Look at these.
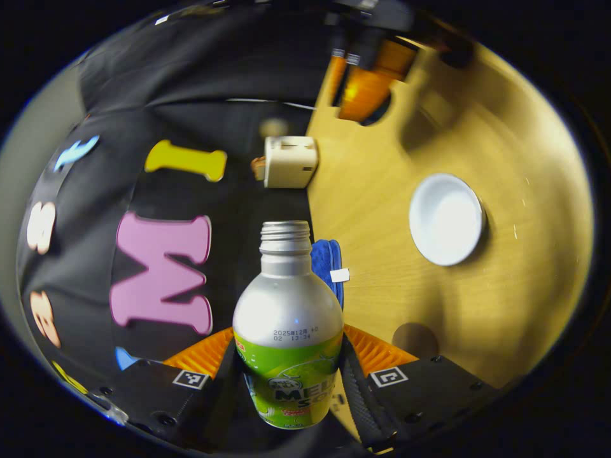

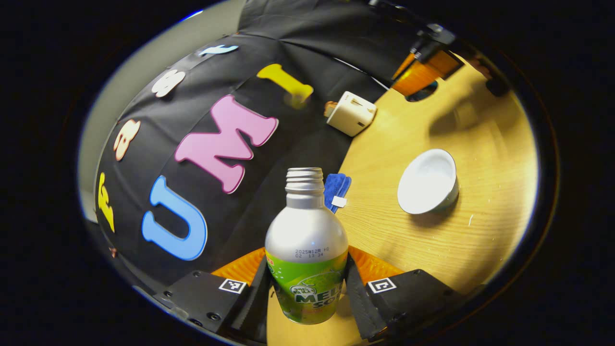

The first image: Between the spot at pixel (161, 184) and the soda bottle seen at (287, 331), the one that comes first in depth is the soda bottle seen at (287, 331).
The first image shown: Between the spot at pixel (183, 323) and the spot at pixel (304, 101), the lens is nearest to the spot at pixel (183, 323).
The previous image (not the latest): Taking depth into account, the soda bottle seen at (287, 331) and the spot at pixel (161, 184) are 0.685 m apart.
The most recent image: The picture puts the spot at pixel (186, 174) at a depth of 0.423 m.
